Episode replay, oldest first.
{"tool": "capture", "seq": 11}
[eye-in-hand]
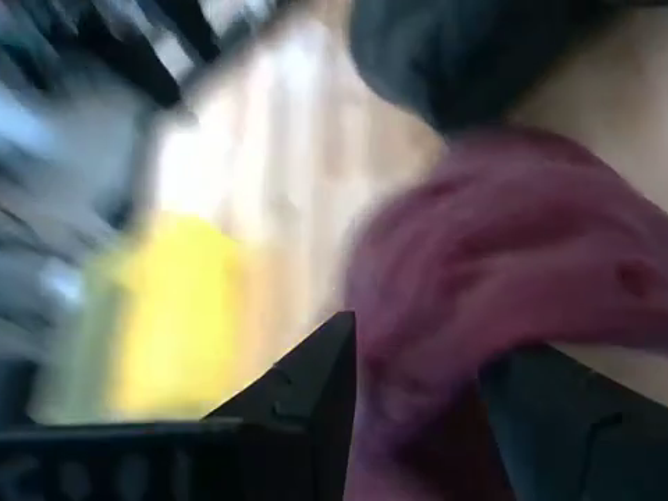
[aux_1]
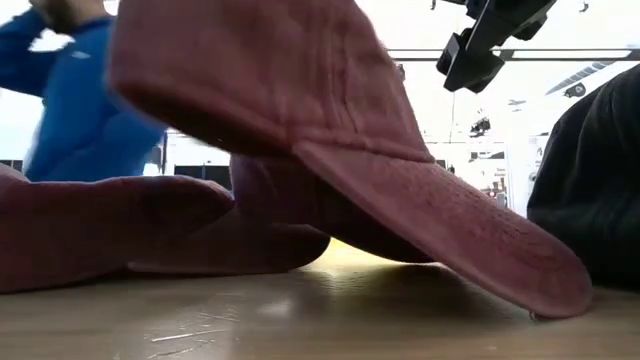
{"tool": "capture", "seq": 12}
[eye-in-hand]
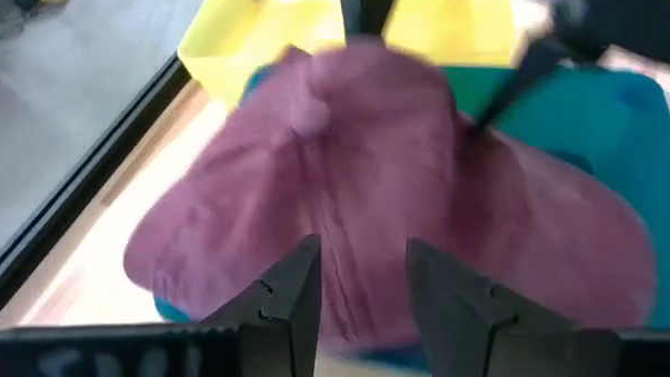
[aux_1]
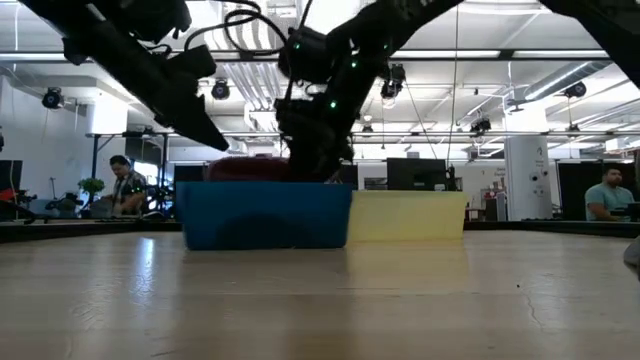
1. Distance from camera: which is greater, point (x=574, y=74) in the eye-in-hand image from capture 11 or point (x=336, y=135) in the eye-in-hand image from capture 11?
Point (x=336, y=135) in the eye-in-hand image from capture 11
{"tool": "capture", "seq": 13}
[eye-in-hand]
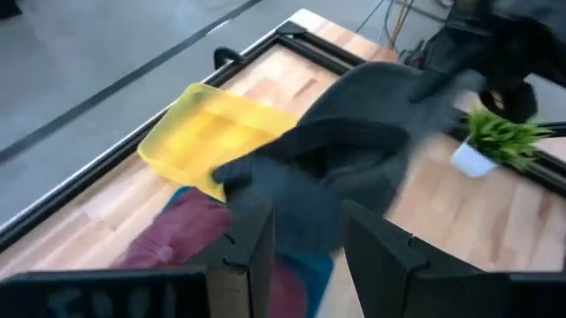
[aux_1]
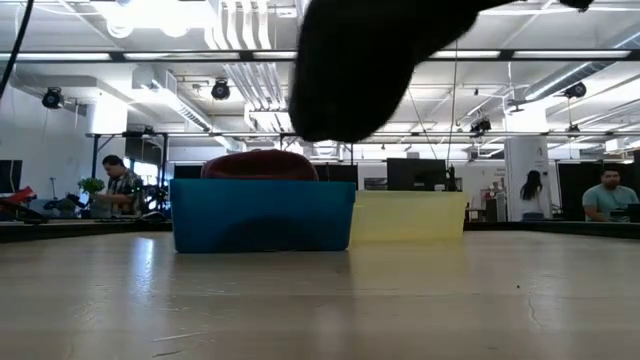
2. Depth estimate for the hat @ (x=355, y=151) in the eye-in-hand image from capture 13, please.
9.2 inches
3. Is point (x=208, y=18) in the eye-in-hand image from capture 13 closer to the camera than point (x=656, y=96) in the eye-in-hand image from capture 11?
No
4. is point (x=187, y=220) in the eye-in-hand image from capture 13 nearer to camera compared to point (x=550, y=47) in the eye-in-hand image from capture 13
No
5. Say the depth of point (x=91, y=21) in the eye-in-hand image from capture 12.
85.0 inches
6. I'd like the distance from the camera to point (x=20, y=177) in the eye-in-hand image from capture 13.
54.5 inches
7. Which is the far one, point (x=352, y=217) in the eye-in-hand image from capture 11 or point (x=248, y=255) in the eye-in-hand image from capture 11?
Point (x=248, y=255) in the eye-in-hand image from capture 11
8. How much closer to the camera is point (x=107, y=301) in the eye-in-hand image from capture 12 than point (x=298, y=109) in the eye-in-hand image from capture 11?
8.2 inches
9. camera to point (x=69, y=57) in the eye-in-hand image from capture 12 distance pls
78.6 inches
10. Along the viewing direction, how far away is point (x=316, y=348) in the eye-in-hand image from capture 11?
3.3 inches
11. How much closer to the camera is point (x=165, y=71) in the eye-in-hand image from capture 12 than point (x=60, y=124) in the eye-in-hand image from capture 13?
47.6 inches
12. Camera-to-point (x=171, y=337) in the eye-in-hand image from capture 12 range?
1.4 inches
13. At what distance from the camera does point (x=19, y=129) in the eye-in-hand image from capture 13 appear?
59.9 inches
